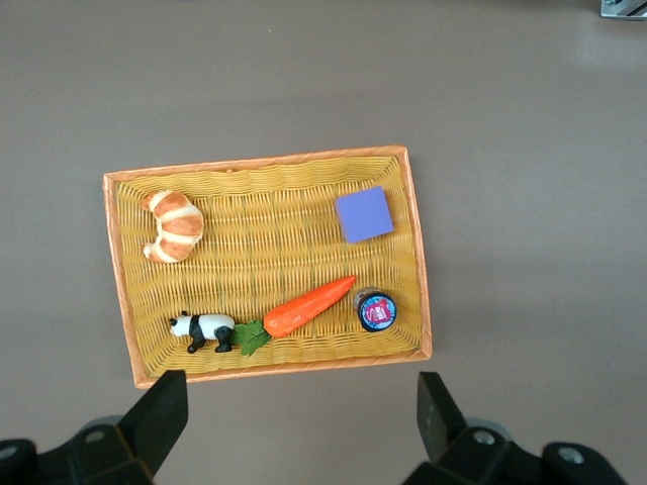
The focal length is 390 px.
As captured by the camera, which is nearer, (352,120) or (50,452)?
(50,452)

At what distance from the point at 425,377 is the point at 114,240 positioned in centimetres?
48.0

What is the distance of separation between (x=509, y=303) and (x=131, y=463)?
0.588m

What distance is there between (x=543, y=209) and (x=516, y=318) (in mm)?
168

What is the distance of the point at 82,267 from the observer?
1.846 feet

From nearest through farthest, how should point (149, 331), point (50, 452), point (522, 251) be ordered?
1. point (50, 452)
2. point (149, 331)
3. point (522, 251)

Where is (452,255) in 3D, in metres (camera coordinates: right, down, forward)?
(0.185, 0.012, 0.577)

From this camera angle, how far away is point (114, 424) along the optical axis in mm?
114

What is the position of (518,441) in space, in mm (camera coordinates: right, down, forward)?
(290, 294, 588)

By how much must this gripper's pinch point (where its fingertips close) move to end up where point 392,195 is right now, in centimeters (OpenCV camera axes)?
(10.0, -13.2, 37.0)

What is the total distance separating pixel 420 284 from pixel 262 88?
0.355 metres

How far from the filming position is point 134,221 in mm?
533

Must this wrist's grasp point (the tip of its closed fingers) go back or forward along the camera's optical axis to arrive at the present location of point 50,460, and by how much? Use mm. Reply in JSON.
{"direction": "back", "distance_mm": 62}

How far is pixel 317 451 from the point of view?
0.579 meters

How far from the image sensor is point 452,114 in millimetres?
571

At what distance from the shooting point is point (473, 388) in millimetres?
584

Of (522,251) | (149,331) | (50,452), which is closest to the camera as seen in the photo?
(50,452)

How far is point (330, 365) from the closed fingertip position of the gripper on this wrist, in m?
0.361

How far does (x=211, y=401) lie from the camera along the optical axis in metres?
0.573

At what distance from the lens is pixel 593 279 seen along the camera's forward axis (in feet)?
1.918

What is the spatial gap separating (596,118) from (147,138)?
0.661 meters

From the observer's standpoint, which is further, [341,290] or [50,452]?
[341,290]

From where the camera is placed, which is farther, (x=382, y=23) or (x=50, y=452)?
(x=382, y=23)

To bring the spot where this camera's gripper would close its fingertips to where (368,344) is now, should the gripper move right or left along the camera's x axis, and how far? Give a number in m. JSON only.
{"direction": "right", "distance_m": 0.069}

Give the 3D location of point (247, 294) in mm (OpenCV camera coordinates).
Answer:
(-115, 69, 568)

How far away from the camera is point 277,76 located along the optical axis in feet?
1.847

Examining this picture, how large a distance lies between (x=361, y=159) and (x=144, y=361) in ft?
1.297
